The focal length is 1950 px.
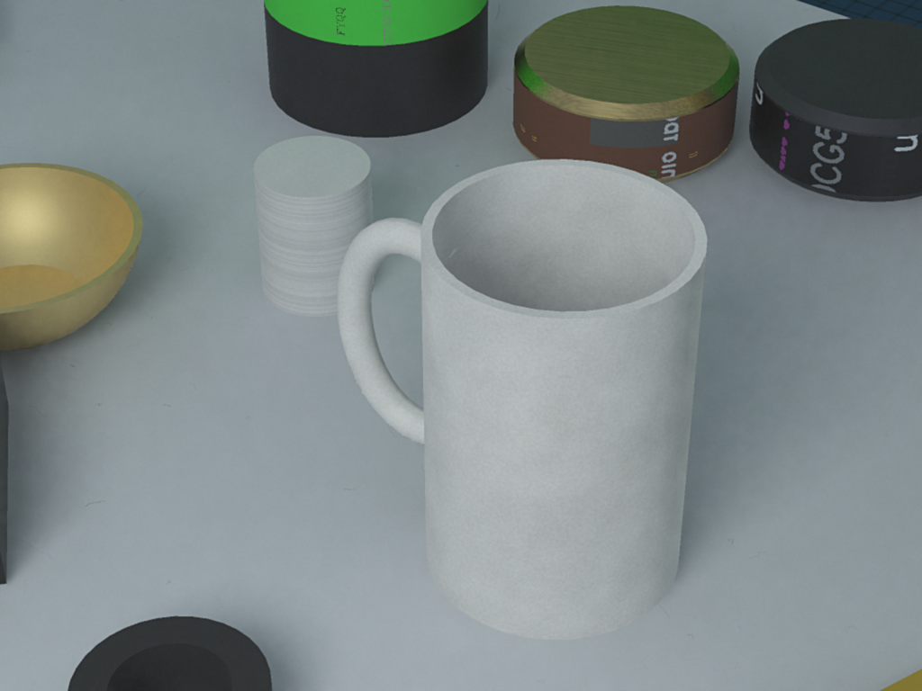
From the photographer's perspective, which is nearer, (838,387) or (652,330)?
(652,330)

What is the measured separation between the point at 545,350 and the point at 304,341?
7.26 inches

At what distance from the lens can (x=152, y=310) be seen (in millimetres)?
661

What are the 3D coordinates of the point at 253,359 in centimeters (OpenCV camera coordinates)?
(-6.8, 0.5, 63.9)

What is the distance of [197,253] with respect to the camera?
688 millimetres

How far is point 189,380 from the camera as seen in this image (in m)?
0.63

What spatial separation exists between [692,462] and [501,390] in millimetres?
126

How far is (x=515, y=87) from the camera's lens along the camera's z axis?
2.409 feet

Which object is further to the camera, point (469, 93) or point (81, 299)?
point (469, 93)

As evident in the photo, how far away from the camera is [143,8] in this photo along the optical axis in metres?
0.84

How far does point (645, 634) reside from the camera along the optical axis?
53.8 centimetres

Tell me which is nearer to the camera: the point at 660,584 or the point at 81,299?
the point at 660,584

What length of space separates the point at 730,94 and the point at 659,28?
0.153ft

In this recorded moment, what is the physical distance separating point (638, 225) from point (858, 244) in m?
0.19

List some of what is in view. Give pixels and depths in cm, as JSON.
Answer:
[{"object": "mug", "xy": [545, 390], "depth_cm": 48.5}, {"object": "can", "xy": [626, 91], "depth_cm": 70.9}]

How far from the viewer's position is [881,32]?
2.444 feet

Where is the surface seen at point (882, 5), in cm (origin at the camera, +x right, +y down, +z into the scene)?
(49.8, -40.2, 230.0)

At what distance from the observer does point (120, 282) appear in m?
0.63
